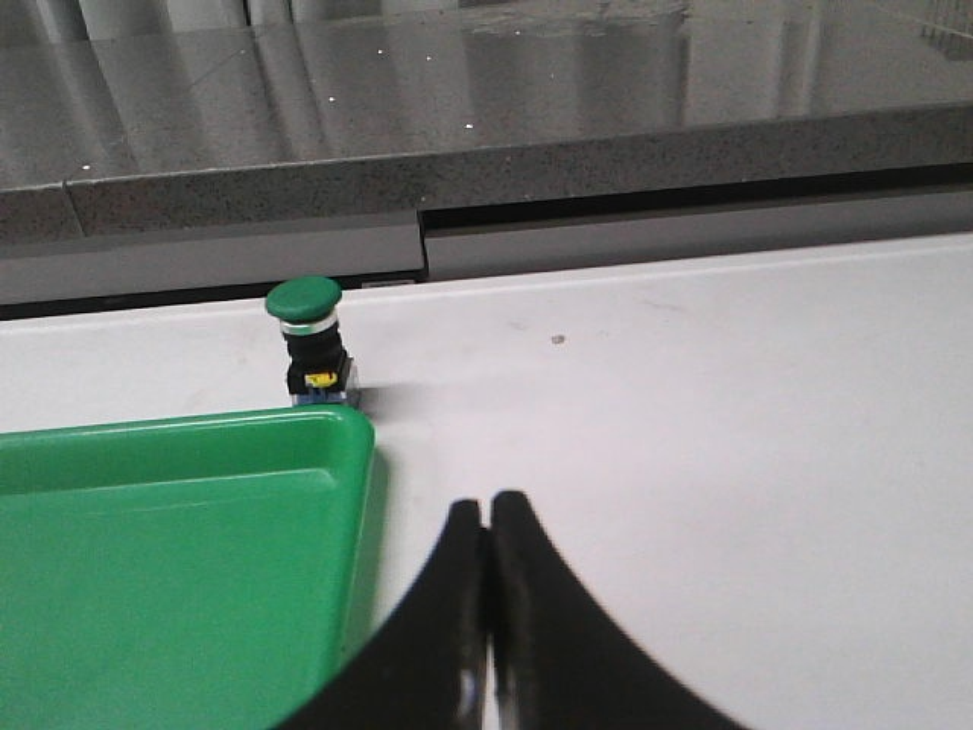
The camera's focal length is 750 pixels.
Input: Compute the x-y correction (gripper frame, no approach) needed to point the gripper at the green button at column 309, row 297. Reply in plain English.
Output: The alignment correction needed for the green button at column 309, row 297 in the gripper's own frame is 9.1 cm left and 3.7 cm down.
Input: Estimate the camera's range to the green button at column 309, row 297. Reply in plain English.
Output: The green button at column 309, row 297 has a depth from the camera of 37.6 cm.
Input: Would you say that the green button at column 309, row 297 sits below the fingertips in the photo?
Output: No.
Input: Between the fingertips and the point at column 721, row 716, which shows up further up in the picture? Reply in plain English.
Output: The fingertips are further up in the picture.
